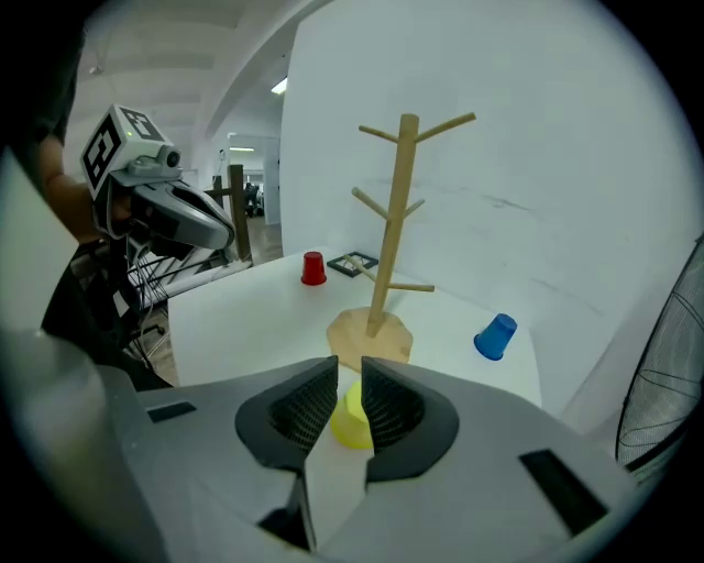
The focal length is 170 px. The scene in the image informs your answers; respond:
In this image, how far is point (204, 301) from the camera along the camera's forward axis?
0.34 m

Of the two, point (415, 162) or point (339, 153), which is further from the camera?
point (339, 153)

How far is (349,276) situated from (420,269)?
0.23m

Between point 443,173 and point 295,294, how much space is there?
0.51 m

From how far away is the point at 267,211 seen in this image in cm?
409.1

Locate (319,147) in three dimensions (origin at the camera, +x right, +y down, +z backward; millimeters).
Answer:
(-137, -550, -583)

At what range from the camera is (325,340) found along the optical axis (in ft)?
0.96

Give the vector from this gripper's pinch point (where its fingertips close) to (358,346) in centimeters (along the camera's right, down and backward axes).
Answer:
(1.7, 6.5, -16.9)

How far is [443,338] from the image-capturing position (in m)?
0.31

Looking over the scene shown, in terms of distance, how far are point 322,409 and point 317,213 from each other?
2.455ft

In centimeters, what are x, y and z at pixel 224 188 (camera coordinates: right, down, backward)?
(-139.1, -99.1, -142.0)

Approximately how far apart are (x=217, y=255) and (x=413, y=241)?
2.92m

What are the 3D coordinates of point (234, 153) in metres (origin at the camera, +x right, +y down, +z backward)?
(-2.918, -3.131, -3.022)

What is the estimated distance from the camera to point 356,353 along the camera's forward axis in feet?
0.86

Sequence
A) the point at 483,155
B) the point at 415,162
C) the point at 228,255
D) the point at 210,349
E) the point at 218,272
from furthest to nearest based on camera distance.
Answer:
the point at 228,255
the point at 218,272
the point at 415,162
the point at 483,155
the point at 210,349

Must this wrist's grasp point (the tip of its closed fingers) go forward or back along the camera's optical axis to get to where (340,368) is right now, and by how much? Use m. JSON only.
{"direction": "forward", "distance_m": 0.140}

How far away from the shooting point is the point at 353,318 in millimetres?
335

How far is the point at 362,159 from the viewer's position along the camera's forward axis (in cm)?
49.6

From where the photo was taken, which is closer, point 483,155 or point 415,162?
point 483,155

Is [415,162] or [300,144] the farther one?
[300,144]

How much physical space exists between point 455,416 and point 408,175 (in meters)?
0.21

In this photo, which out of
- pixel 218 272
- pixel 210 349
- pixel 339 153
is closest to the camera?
pixel 210 349

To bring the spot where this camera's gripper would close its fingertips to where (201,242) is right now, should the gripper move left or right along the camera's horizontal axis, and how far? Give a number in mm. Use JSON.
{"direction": "left", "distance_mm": 131}

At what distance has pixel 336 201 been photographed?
63.1 cm

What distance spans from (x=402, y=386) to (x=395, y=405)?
0.01 meters

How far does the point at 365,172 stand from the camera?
1.662 feet

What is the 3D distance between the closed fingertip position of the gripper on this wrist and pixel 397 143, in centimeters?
22.3
